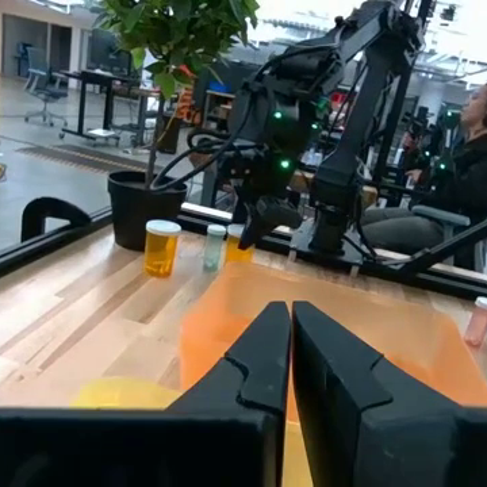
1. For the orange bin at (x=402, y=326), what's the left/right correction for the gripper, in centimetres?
Compared with the fingertips, the orange bin at (x=402, y=326) sits off to the side by 16.0 centimetres to the right.
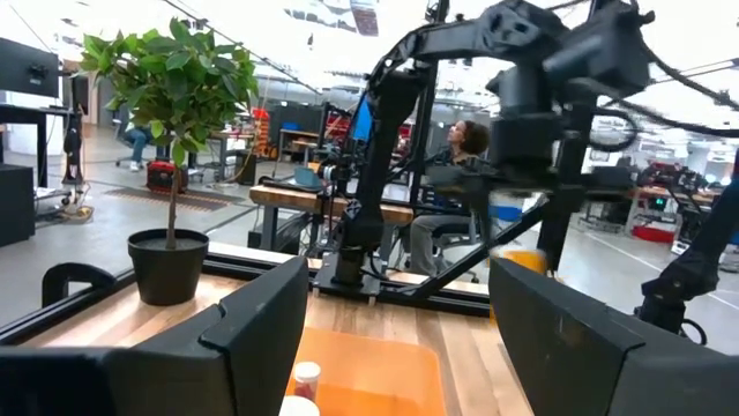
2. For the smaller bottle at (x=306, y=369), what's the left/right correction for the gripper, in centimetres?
Compared with the fingertips, the smaller bottle at (x=306, y=369) sits off to the side by 8.0 centimetres to the left.
